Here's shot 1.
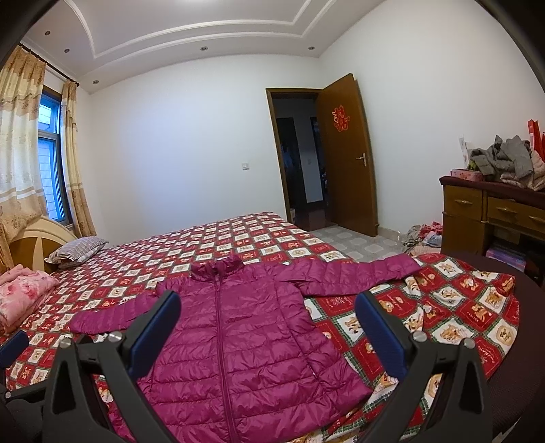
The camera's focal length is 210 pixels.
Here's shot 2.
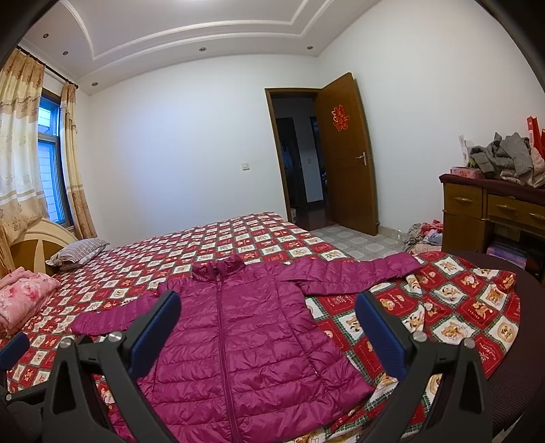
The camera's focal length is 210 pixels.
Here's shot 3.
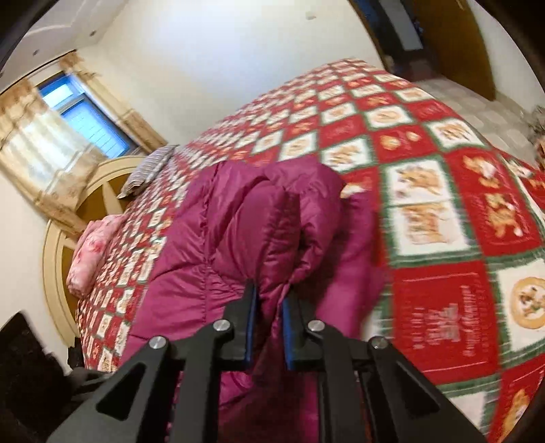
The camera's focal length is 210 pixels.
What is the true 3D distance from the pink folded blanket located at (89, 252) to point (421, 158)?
4.5 feet
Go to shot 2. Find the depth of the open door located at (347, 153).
7.9 feet
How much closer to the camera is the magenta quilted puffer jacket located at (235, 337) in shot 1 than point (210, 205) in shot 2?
6.9 feet
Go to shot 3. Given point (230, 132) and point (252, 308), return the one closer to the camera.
Point (252, 308)
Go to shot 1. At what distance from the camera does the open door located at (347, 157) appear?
8.0 feet
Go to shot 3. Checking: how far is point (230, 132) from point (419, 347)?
3.1 feet
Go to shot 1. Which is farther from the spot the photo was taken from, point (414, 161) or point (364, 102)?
Point (364, 102)
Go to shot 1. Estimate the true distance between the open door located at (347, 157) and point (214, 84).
6.6 feet
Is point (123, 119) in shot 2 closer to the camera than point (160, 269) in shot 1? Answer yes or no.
No
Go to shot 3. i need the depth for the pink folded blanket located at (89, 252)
2.8 feet
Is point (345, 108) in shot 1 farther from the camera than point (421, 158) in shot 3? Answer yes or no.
Yes
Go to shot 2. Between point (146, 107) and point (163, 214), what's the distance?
4.7 feet
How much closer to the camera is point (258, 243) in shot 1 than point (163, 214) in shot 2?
4.4 feet
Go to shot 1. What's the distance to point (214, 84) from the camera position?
7.1 feet
